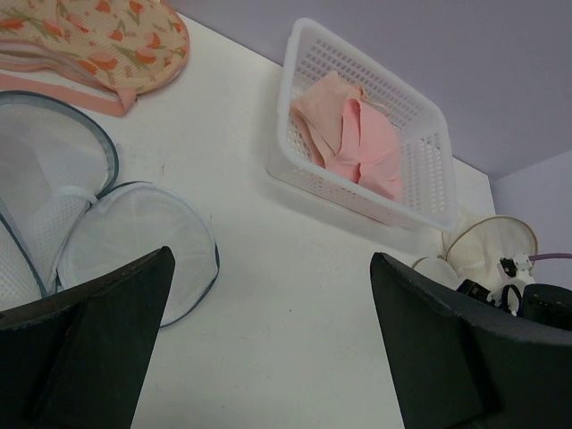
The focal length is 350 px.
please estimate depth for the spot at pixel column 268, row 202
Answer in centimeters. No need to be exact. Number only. 51
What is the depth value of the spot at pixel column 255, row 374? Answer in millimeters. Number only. 420
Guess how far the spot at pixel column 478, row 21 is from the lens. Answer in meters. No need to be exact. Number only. 0.52
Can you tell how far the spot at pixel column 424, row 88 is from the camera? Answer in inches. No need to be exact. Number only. 25
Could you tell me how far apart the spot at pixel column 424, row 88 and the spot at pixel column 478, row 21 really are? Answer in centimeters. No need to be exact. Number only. 14
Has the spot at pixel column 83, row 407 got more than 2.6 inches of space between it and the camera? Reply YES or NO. YES
